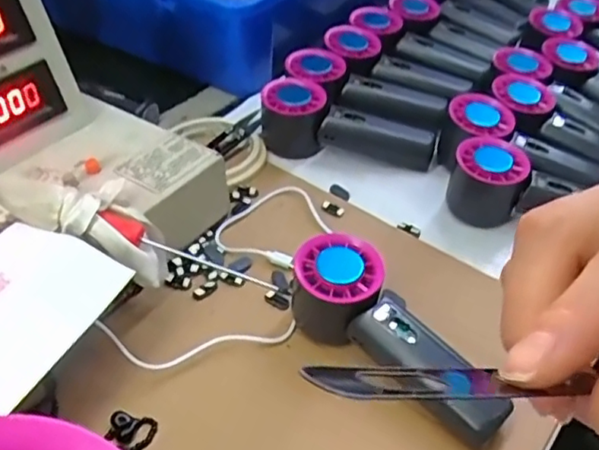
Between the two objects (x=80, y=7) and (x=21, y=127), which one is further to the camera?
(x=80, y=7)

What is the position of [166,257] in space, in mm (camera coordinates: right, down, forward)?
(-86, 21, 403)

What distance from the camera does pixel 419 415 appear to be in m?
0.362

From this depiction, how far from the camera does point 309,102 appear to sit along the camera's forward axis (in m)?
0.528

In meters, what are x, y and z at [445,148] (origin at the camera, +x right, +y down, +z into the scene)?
(0.139, -0.073, 0.574)

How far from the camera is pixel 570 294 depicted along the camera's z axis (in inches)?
5.31

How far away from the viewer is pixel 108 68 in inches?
27.91

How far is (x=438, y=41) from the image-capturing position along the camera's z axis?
0.635m

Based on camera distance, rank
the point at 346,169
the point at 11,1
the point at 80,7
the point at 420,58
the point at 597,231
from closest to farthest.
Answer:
1. the point at 597,231
2. the point at 11,1
3. the point at 346,169
4. the point at 420,58
5. the point at 80,7

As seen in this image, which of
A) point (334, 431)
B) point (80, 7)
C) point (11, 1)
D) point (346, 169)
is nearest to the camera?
point (334, 431)

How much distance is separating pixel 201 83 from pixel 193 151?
232 millimetres

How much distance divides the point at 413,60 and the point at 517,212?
0.210 metres

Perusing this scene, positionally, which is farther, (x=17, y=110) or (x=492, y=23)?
(x=492, y=23)

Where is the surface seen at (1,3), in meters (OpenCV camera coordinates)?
(-0.202, -0.151, 0.422)

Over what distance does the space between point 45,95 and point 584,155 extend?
438mm

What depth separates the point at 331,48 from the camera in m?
0.593

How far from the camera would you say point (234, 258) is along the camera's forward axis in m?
0.428

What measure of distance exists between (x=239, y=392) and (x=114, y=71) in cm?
46.2

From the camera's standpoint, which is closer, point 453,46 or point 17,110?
point 17,110

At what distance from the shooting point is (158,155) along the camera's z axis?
0.459 m

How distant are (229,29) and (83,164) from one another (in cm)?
21.5

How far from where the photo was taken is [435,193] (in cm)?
50.1
